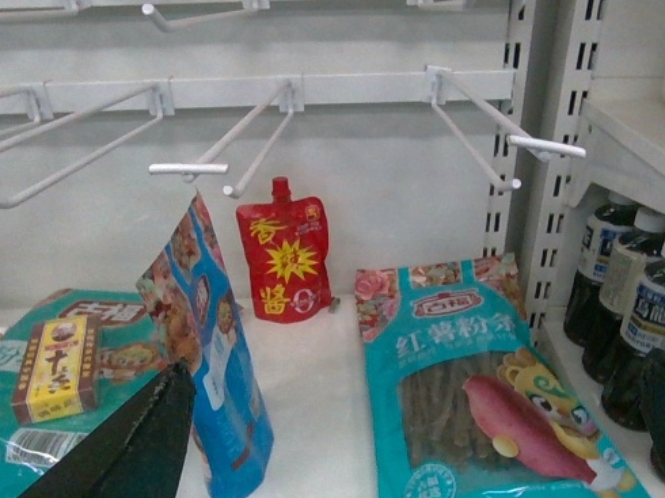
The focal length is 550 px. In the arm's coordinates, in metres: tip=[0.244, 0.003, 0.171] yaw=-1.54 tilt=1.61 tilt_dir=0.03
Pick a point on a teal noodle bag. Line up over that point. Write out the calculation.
Teal noodle bag: at (501, 426)
Spot straight below the gripper: below the picture
Error right in the picture ≈ 0.104 m
Error up in the picture ≈ 0.246 m
Picture right, in the arm's axes = (cos(yaw), sin(yaw)) = (cos(-1.54), sin(-1.54)) = (0.031, -1.000)
Picture up, in the arm's axes = (-sin(yaw), cos(yaw)) = (1.000, 0.031)
Move = error right × picture right + error up × picture up = 0.104 × (0.031, -1.000) + 0.246 × (1.000, 0.031) = (0.249, -0.096) m
Target = tip + move = (0.244, 0.003) + (0.249, -0.096) = (0.493, -0.093) m
Length of the move = √(0.249² + (-0.096)²) = 0.267 m
Lined up to begin with (within 0.02 m)? 0.267 ≥ 0.02, so no
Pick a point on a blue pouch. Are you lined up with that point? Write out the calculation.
Blue pouch: at (220, 360)
Spot straight below the gripper: below the picture
Error right in the picture ≈ -0.116 m
Error up in the picture ≈ 0.250 m
Picture right, in the arm's axes = (cos(yaw), sin(yaw)) = (cos(-1.54), sin(-1.54)) = (0.031, -1.000)
Picture up, in the arm's axes = (-sin(yaw), cos(yaw)) = (1.000, 0.031)
Move = error right × picture right + error up × picture up = -0.116 × (0.031, -1.000) + 0.250 × (1.000, 0.031) = (0.246, 0.124) m
Target = tip + move = (0.244, 0.003) + (0.246, 0.124) = (0.490, 0.127) m
Length of the move = √(0.246² + 0.124²) = 0.275 m
Lined up (within 0.02 m)? 0.275 ≥ 0.02, so no
